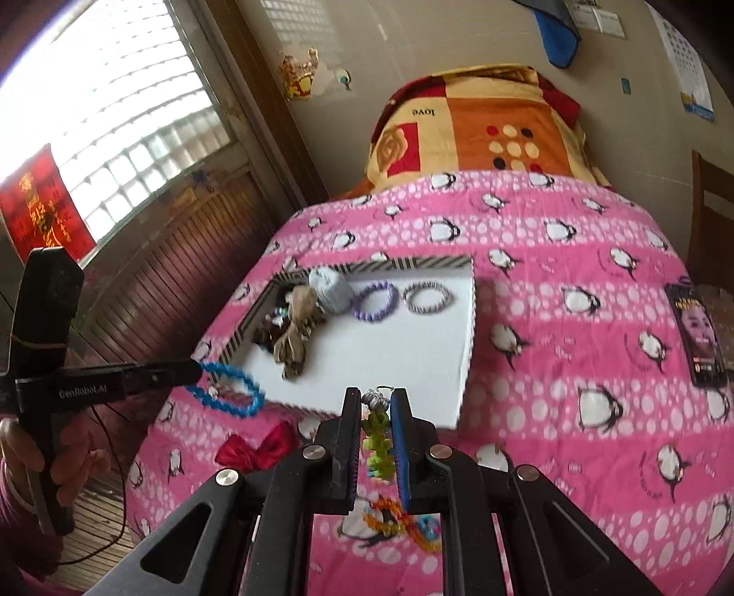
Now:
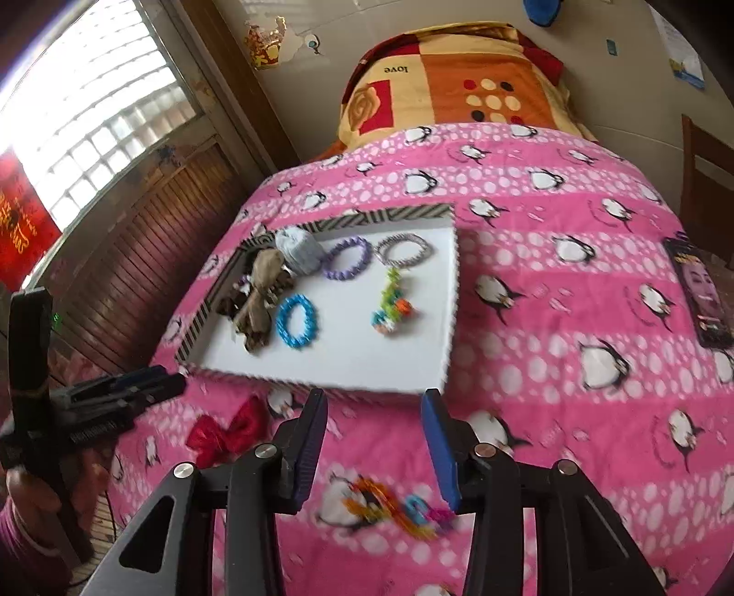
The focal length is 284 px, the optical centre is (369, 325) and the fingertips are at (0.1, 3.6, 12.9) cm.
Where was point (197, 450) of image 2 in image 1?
[226, 466]
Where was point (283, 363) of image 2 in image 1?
[316, 393]
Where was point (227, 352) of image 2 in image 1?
[260, 379]
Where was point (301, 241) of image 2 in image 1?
[334, 282]
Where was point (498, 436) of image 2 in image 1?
[502, 467]
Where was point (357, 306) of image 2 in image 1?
[383, 347]
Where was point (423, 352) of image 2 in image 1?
[442, 392]
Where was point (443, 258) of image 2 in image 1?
[463, 306]
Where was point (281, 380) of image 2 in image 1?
[315, 409]
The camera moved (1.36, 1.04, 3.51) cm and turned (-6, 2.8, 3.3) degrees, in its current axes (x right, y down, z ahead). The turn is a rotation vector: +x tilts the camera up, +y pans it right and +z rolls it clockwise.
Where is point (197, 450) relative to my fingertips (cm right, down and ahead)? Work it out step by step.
Match in image 1: (226, 466)
Lens distortion: too large to triangulate
Estimated depth ≈ 23.7 cm
Right of the camera ≈ -18.1 cm
Down from the camera ≈ 13.2 cm
From the fingertips = (right, down, depth) − fingertips = (-18.1, 13.2, 23.7) − (0.1, 3.6, 12.9) = (-18.2, 9.6, 10.8) cm
Between the fingers? no
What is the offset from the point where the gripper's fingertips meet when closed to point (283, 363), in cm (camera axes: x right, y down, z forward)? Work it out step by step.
Match in image 1: (316, 393)
Lens distortion: too large to triangulate
Estimated depth ≈ 28.4 cm
Right of the camera ≈ -9.0 cm
Down from the camera ≈ 4.0 cm
From the fingertips = (right, down, depth) − fingertips = (-9.0, 4.0, 28.4) − (0.1, 3.6, 12.9) = (-9.1, 0.4, 15.5) cm
Between the fingers? no
